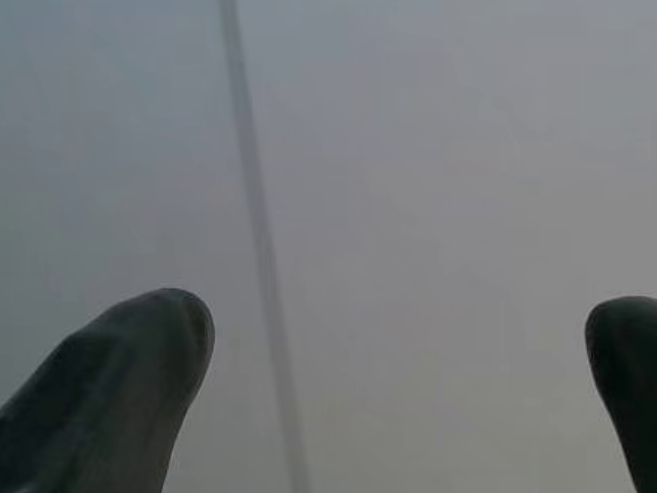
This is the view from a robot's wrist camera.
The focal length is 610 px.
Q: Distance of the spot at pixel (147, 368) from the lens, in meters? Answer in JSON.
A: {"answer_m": 0.076}
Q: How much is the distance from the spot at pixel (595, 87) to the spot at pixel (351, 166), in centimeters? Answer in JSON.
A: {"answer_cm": 15.2}
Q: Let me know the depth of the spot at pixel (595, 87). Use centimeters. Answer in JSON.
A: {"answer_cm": 34.9}
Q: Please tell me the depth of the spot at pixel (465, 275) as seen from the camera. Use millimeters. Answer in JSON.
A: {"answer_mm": 418}
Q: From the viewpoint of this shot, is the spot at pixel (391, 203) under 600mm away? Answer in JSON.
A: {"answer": true}
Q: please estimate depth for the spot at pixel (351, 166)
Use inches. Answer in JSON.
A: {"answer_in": 15.4}
